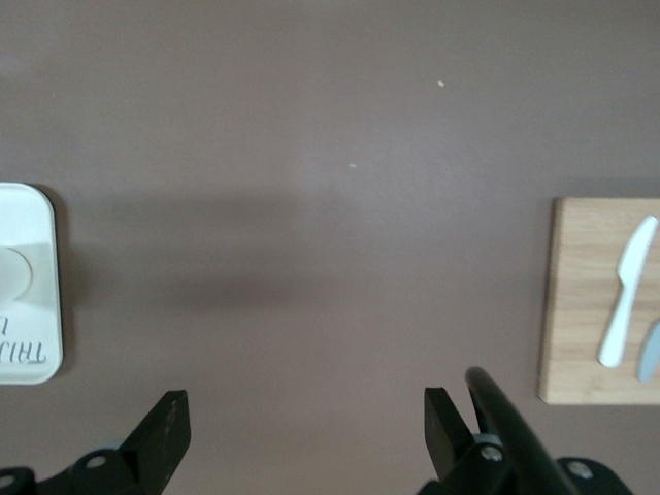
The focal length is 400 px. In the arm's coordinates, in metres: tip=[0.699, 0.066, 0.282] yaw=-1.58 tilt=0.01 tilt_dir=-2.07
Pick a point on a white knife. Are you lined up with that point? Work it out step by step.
White knife: pixel (626, 291)
Spot straight below the gripper: (317, 272)
Offset right in the picture ≈ 0.343 m
Offset up in the picture ≈ -0.026 m
Picture right, in the arm's axes = (cos(yaw), sin(yaw)) = (cos(-1.58), sin(-1.58)) = (-0.009, -1.000)
Picture up, in the arm's axes = (-sin(yaw), cos(yaw)) = (1.000, -0.009)
Move = offset right × picture right + offset up × picture up = 0.343 × (-0.009, -1.000) + (-0.026) × (1.000, -0.009) = (-0.029, -0.343) m
Target = tip + move = (0.699, 0.066) + (-0.029, -0.343) = (0.670, -0.277) m
Length of the move = √((-0.029)² + (-0.343)²) = 0.344 m
Lined up (within 0.02 m)? 0.344 ≥ 0.02, so no
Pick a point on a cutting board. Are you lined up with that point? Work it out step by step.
Cutting board: pixel (603, 299)
Spot straight below the gripper: (317, 272)
Offset right in the picture ≈ 0.320 m
Offset up in the picture ≈ -0.035 m
Picture right, in the arm's axes = (cos(yaw), sin(yaw)) = (cos(-1.58), sin(-1.58)) = (-0.009, -1.000)
Picture up, in the arm's axes = (-sin(yaw), cos(yaw)) = (1.000, -0.009)
Move = offset right × picture right + offset up × picture up = 0.320 × (-0.009, -1.000) + (-0.035) × (1.000, -0.009) = (-0.038, -0.320) m
Target = tip + move = (0.699, 0.066) + (-0.038, -0.320) = (0.661, -0.254) m
Length of the move = √((-0.038)² + (-0.320)²) = 0.322 m
Lined up (within 0.02 m)? 0.322 ≥ 0.02, so no
